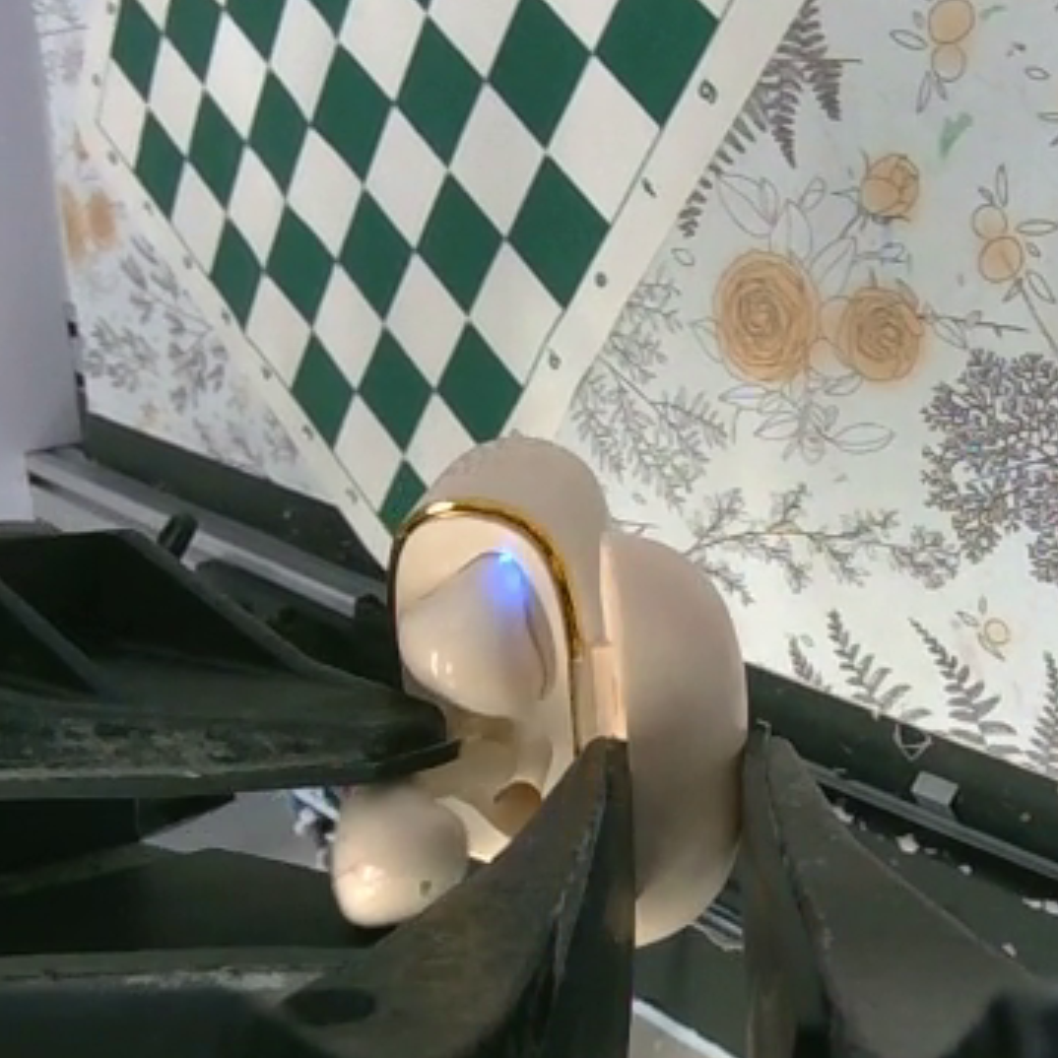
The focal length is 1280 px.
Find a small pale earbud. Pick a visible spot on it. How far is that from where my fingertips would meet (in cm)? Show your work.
Where the fingertips would meet: pixel (688, 766), depth ~ 14.9 cm
Small pale earbud: pixel (468, 630), depth ~ 14.2 cm
Ahead = object depth - fingertip depth = 14.2 - 14.9 = -0.7 cm
Right of the fingertips ~ -2.4 cm
Down from the fingertips ~ -1.6 cm
Total distance = sqrt(ahead**2 + right**2 + down**2) = sqrt((-0.7)**2 + (-2.4)**2 + (-1.6)**2) = 3.0 cm
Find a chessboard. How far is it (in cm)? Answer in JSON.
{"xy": [427, 75], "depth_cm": 45.2}
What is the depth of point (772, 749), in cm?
13.6
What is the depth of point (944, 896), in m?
0.399
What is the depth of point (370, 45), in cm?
46.8
